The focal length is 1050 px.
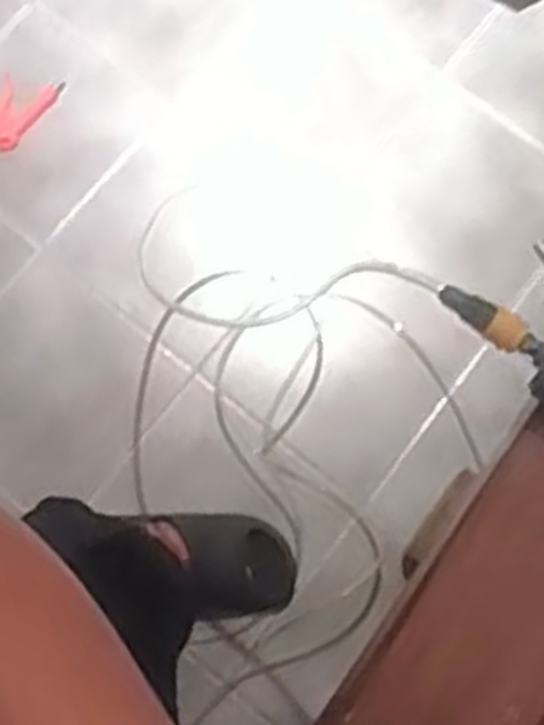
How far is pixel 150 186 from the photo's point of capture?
5.079 feet

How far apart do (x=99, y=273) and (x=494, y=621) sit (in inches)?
37.56

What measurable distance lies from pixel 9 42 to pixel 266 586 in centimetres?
91.6

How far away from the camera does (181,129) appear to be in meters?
1.561

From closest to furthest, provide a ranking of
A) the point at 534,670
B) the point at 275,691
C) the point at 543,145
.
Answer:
the point at 534,670 < the point at 275,691 < the point at 543,145

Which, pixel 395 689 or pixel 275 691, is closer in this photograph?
pixel 395 689

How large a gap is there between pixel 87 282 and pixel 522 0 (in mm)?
802

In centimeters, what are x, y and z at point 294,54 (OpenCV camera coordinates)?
(3.5, -48.0, 159.7)

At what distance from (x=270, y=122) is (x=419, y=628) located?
1020mm

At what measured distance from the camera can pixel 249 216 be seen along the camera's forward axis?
155.1 cm

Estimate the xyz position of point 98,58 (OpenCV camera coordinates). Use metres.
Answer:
(-0.270, -0.473, 1.581)

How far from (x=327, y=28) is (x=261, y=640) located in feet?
3.018

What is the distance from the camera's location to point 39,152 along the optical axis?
1.563 meters

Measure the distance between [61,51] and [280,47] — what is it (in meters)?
0.343

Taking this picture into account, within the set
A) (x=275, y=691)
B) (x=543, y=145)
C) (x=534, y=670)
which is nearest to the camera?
(x=534, y=670)

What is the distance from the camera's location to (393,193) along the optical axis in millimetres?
1560

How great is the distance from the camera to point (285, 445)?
1482mm

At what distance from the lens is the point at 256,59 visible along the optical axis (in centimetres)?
158.3

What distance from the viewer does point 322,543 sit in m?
1.449

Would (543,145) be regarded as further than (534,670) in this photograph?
Yes

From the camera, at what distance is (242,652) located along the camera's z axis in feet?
4.686

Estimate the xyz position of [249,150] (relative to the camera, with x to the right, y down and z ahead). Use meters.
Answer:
(-0.035, -0.322, 1.564)
